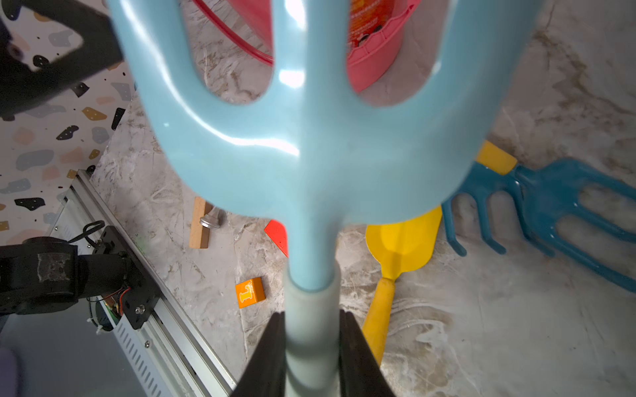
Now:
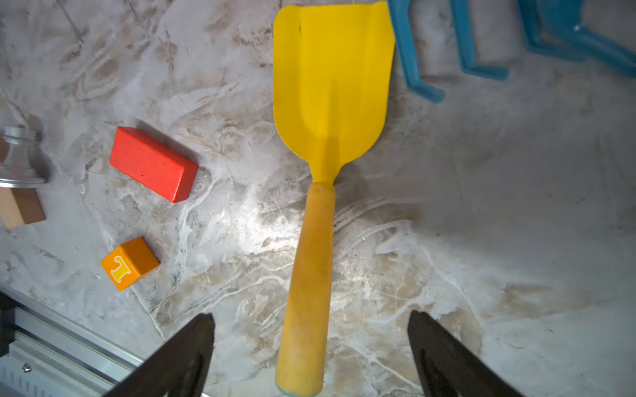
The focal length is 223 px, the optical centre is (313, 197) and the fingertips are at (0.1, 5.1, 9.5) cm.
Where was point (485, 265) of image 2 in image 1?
[499, 377]
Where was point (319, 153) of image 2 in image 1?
[388, 260]
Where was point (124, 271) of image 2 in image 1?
[247, 296]
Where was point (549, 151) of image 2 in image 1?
[544, 304]
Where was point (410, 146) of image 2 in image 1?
[447, 272]
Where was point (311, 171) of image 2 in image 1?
[382, 269]
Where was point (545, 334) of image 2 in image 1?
out of view
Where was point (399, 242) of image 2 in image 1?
[434, 337]
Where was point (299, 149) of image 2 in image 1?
[376, 254]
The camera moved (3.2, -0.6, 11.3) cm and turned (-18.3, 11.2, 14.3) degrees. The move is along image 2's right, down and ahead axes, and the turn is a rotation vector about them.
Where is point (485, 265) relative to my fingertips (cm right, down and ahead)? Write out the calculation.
In image 1: (499, 377)
Lens distortion: small
Without the rotation = (499, 377) rotated by (18.3, -11.2, -14.3) degrees = (437, 236)
Shift in x = 437 − 485 = -48 px
Pixels from centre = 437 − 313 = 124 px
Depth = (focal length × move right − pixels from centre × move ahead) / shift = (223 × 3.2 − 124 × 11.3) / (-48) = (713.6 − 1401.2) / (-48) = -687.6 / (-48) = 14.3 cm
Right of the camera ≈ 11.1 cm
Down from the camera ≈ 4.1 cm
Offset = (right, down, depth) − fingertips = (11.1, 4.1, 14.3) − (0.1, 5.1, 9.5) = (11.0, -1.0, 4.8) cm
If I closed now, would that point be between the fingertips? no
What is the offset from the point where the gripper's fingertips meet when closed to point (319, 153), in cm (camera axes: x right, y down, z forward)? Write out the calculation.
In image 1: (388, 260)
Lens distortion: small
Without the rotation = (388, 260) rotated by (18.3, -11.2, -14.3) degrees = (344, 173)
Shift in x = 344 − 319 = 25 px
Pixels from centre = 344 − 313 = 31 px
Depth = (focal length × move right − pixels from centre × move ahead) / shift = (223 × 3.2 − 31 × 11.3) / 25 = (713.6 − 350.3) / 25 = 363.3 / 25 = 14.5 cm
Right of the camera ≈ 0.4 cm
Down from the camera ≈ -2.7 cm
Offset = (right, down, depth) − fingertips = (0.4, -2.7, 14.5) − (0.1, 5.1, 9.5) = (0.3, -7.8, 5.0) cm
If I closed now, would that point be between the fingertips? no
